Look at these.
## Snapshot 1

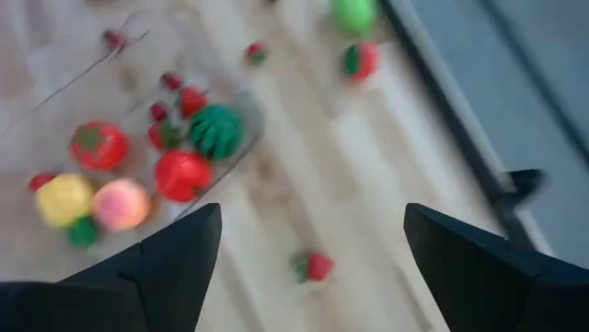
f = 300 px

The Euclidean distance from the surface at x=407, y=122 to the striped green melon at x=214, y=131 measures 0.247 metres.
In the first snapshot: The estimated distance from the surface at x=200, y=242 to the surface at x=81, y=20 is 0.436 metres.
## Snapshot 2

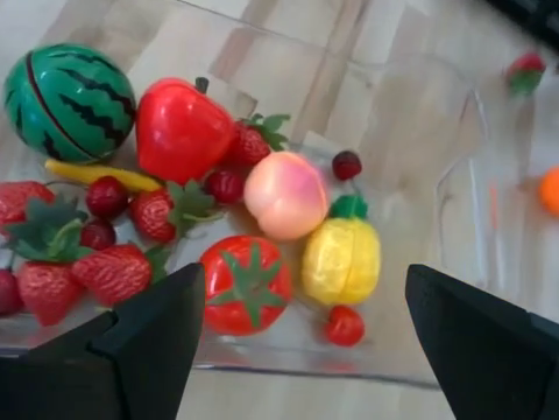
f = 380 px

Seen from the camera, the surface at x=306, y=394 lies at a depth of 0.234 metres.
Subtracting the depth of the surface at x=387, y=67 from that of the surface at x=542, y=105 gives 0.066 metres.
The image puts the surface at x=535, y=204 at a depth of 0.363 metres.
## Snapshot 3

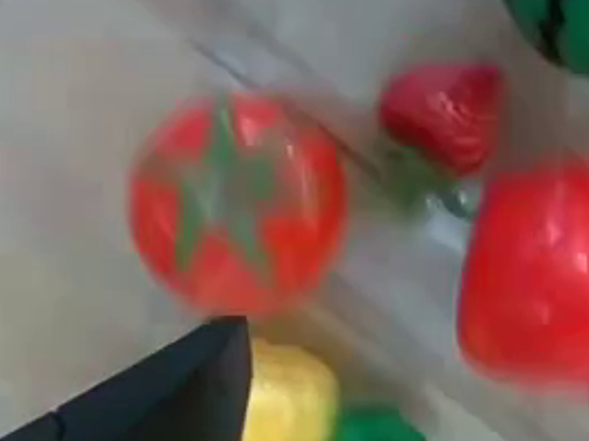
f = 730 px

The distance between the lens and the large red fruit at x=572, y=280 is 0.149 metres.
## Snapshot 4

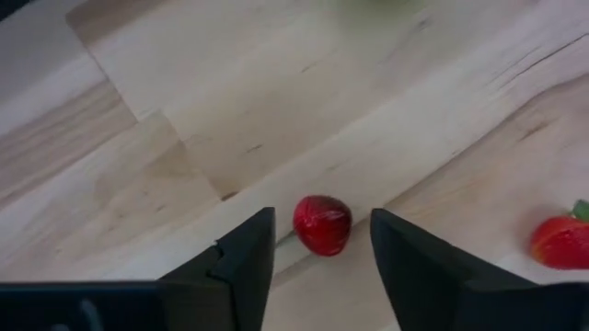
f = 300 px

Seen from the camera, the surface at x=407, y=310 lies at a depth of 0.079 metres.
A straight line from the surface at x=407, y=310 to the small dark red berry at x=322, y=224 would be 0.043 metres long.
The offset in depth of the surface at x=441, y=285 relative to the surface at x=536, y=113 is -0.057 metres.
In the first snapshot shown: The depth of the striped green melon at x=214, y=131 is 0.309 metres.
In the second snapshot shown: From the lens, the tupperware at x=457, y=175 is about 0.339 metres away.
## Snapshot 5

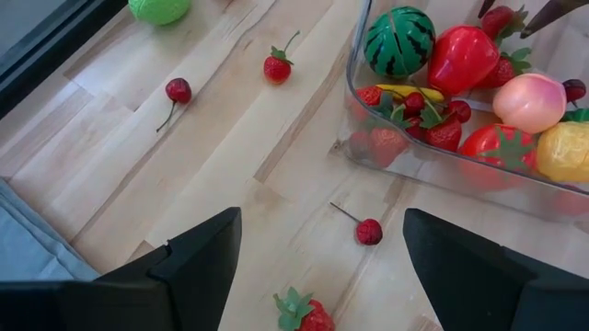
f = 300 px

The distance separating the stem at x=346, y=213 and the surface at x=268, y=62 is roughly 0.160 metres.
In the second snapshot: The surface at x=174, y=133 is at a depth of 0.201 metres.
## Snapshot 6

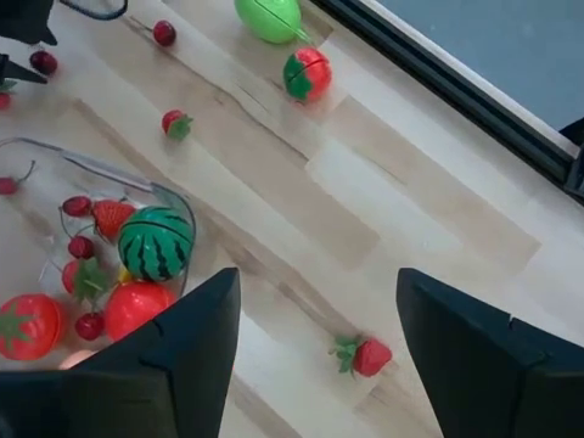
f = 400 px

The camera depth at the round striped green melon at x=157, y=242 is 0.305 metres.
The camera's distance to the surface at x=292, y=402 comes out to 0.342 metres.
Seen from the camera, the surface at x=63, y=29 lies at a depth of 0.409 metres.
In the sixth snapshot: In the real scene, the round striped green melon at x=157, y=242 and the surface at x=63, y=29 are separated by 0.274 metres, point to point.
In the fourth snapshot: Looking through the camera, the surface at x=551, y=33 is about 0.116 metres away.
